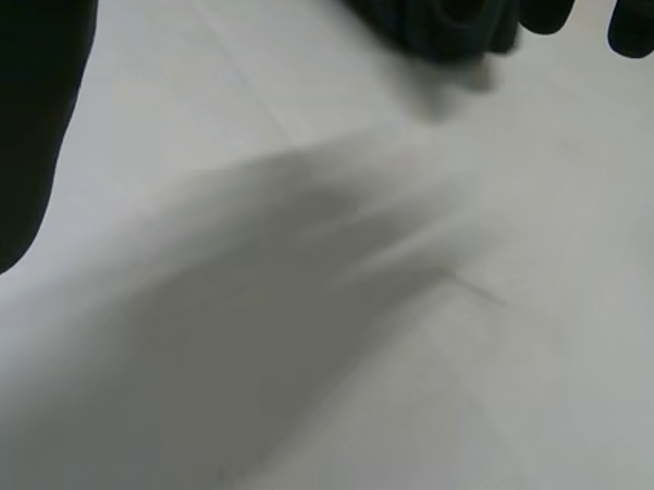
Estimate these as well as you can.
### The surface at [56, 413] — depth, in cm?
16.5

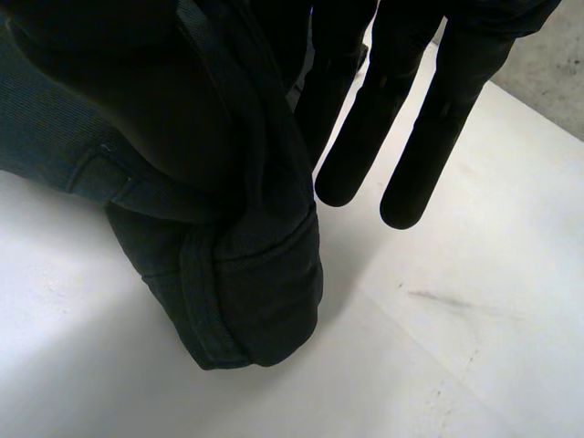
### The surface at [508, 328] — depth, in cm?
20.8

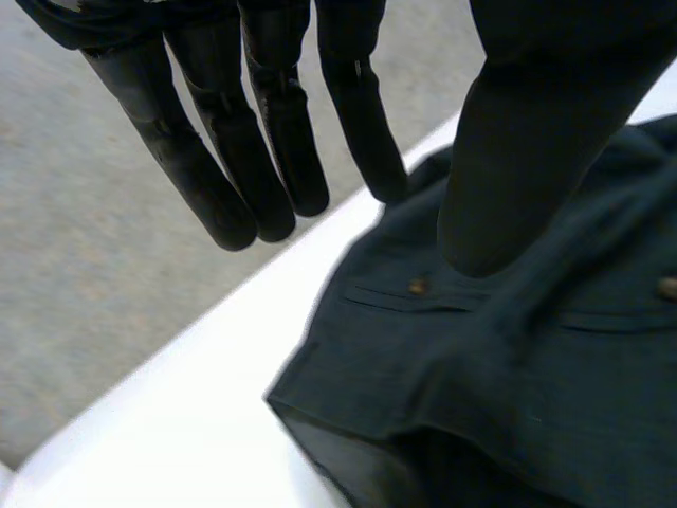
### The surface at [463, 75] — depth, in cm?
84.9

